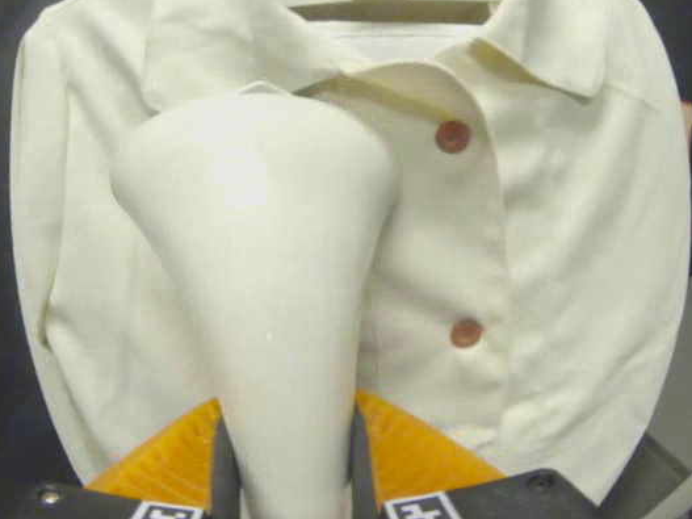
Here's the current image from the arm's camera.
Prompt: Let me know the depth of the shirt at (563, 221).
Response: 6.9 in

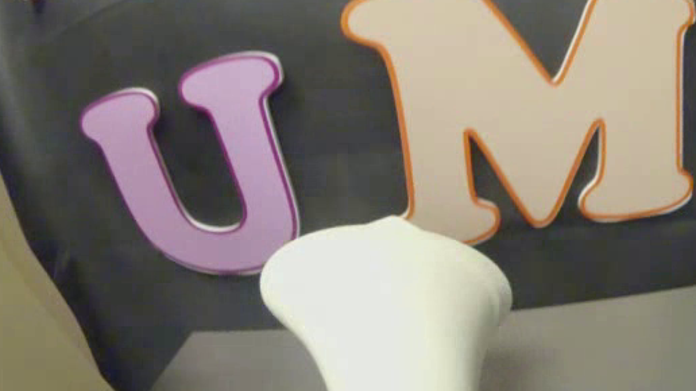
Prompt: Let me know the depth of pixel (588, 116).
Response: 13.9 in

